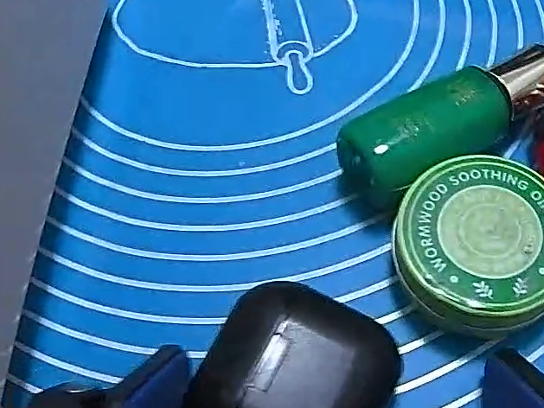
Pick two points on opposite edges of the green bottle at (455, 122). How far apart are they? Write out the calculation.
Actual span ≈ 2.5 cm
Edge pixels: (433, 79), (472, 154)
Span in pixels = √((472 - 433)² + (154 - 79)²) = 85 px
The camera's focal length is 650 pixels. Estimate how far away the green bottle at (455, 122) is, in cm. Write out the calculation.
Distance from the camera = focal length × actual span / span in pixels = 650 × 2.5 / 85 = 19.1 cm
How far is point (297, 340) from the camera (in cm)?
14.8
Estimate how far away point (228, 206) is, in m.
0.196
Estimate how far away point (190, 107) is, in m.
0.217
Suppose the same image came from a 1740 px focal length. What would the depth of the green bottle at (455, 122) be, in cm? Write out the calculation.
Distance from the camera = focal length × actual span / span in pixels = 1740 × 2.5 / 85 = 51.2 cm
